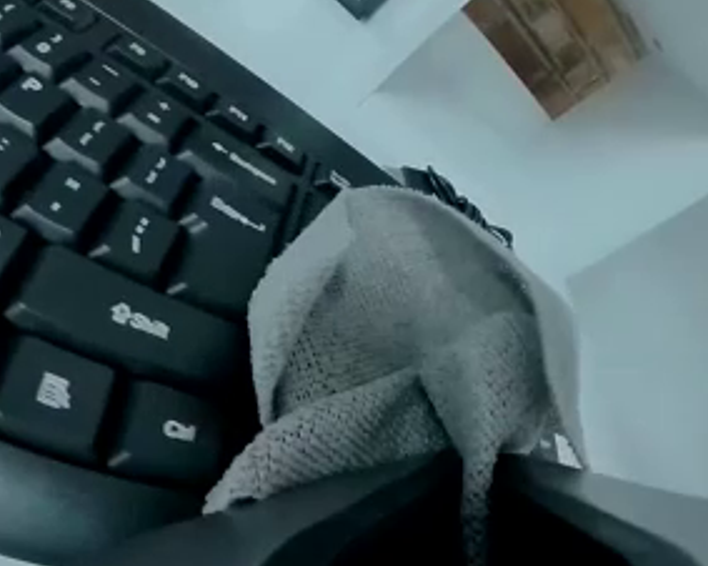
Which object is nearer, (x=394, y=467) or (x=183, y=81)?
(x=394, y=467)

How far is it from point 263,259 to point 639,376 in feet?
1.070

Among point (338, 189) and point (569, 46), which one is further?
point (569, 46)

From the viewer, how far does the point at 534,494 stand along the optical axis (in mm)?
72

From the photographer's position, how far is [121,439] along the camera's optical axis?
67 mm

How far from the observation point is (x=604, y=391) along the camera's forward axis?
287 millimetres

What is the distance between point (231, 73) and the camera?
5.21 inches

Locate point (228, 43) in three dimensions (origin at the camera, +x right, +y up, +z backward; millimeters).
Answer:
(-72, 125, -185)

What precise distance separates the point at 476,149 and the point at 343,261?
31.8cm

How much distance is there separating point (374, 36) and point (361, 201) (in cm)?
28.0

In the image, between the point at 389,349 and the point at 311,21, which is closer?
the point at 389,349

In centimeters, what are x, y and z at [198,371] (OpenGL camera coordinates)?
(-3.4, -1.9, -8.3)

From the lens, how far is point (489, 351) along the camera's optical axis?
0.320 feet

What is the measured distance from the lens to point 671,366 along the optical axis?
0.243m

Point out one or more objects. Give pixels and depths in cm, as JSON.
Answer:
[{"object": "cloth", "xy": [404, 334], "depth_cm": 10.7}]

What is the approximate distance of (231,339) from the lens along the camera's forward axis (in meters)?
0.098

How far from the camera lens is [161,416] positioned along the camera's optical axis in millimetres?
74

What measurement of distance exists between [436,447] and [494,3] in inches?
21.38
